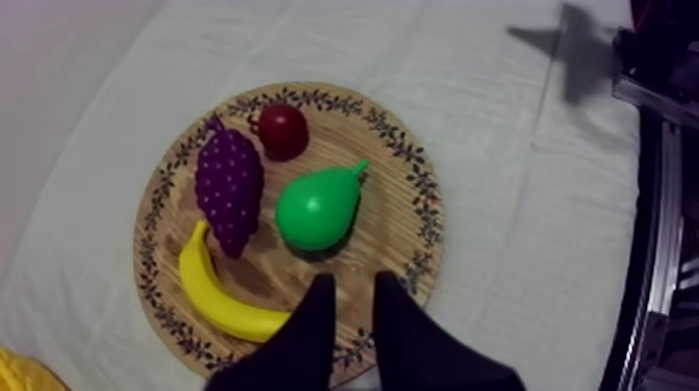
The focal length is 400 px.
Input: Does the spot at column 536, row 206 appear deeper in the image than the spot at column 91, row 223?
Output: No
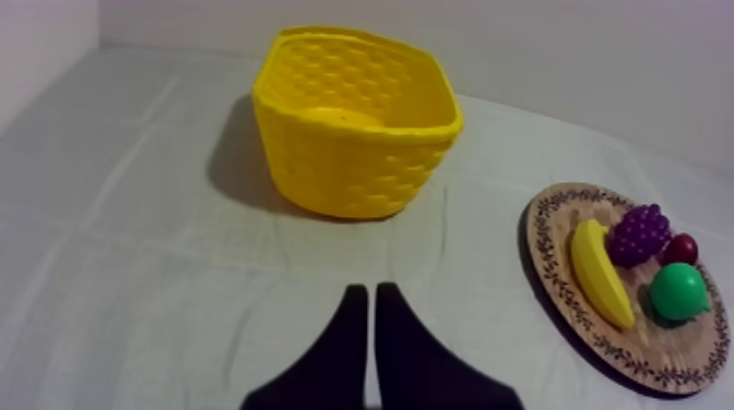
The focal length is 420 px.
Input: Does the spot at column 341, row 243 appear deeper in the image than the spot at column 194, row 290?
Output: Yes
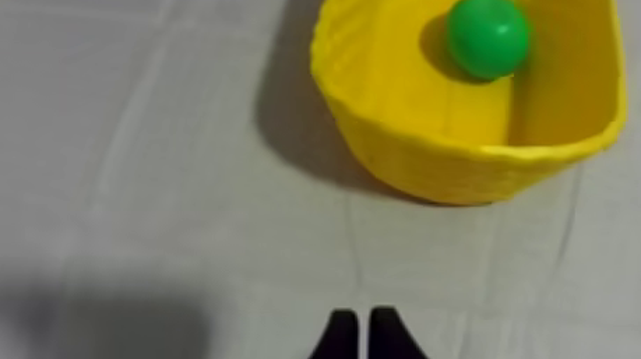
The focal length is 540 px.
Input: Does the spot at column 298, row 24 appear deeper in the image than the spot at column 211, row 340?
Output: Yes
